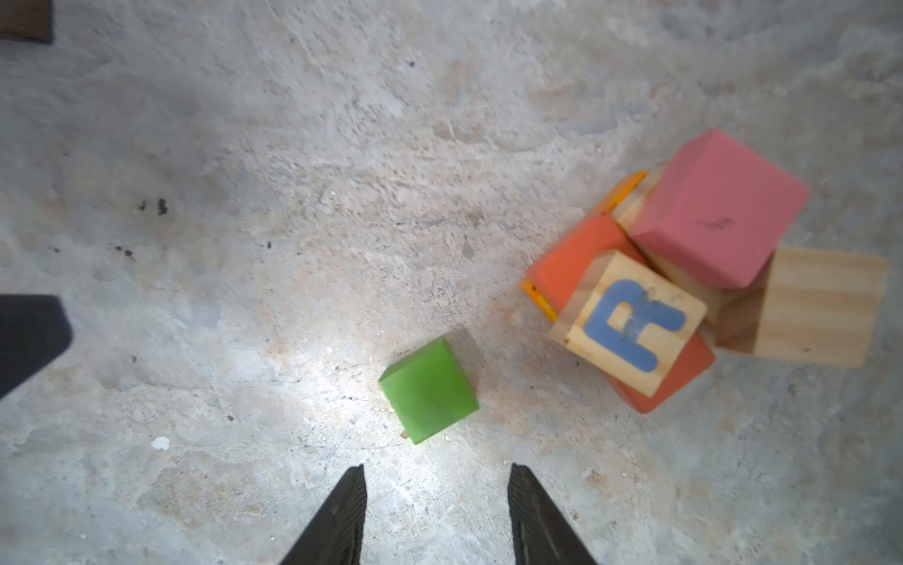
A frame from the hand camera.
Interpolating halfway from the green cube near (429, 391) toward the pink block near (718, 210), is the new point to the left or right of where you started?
right

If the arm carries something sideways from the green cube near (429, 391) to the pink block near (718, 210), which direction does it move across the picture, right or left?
right

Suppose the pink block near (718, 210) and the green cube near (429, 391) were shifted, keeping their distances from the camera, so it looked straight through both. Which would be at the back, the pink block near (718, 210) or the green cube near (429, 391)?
the green cube

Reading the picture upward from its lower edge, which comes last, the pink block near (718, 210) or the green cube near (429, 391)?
the pink block

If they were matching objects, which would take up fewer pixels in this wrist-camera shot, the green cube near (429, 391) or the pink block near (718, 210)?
the green cube

